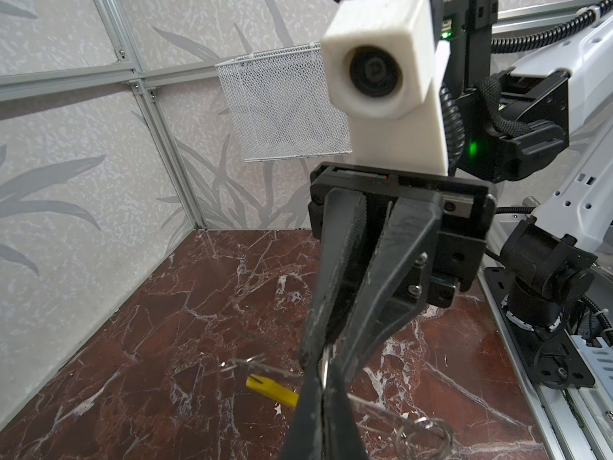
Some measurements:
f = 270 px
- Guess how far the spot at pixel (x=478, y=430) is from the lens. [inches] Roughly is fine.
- ~12 inches
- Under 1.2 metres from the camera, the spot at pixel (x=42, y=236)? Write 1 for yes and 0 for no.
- 1
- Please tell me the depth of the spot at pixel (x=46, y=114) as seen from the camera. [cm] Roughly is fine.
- ~50 centimetres
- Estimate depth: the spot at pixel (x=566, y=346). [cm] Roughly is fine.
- ~34 centimetres
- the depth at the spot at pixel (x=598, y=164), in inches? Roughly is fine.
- ~11 inches
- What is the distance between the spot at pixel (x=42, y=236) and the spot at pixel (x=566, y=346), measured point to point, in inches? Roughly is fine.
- ~33 inches
